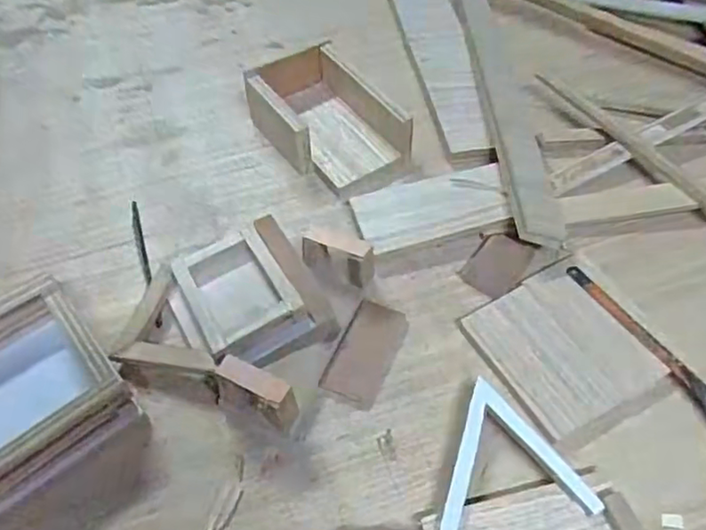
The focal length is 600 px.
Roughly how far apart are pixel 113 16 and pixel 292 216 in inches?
17.84

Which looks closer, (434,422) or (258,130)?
(434,422)

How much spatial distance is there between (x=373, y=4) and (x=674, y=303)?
53.6 cm

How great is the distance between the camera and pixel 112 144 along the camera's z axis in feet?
2.141

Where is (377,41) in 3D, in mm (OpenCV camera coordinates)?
(31, -279, 751)

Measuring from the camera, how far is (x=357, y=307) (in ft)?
1.680

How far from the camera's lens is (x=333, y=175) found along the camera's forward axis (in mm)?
609

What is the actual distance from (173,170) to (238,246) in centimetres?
15.9

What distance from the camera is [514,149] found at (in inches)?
22.72

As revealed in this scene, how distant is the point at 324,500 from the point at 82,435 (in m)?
0.179

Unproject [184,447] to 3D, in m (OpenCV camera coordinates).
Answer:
(-0.128, 0.139, 0.457)

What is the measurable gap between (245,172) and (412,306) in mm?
240

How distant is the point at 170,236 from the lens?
584 mm

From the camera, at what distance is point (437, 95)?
0.675 meters

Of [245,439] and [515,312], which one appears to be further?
[515,312]

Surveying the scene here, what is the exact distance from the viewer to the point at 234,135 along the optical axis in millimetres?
670

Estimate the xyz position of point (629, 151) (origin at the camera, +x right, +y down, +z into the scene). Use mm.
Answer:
(281, -115, 611)

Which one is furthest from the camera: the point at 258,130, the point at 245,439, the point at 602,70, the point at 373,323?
the point at 602,70

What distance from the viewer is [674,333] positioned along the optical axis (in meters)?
0.501

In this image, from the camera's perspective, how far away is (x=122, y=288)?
0.532 m

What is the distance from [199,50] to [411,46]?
0.266 metres

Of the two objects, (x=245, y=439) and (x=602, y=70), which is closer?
(x=245, y=439)

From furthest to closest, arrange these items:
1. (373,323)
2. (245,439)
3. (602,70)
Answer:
(602,70) > (373,323) > (245,439)
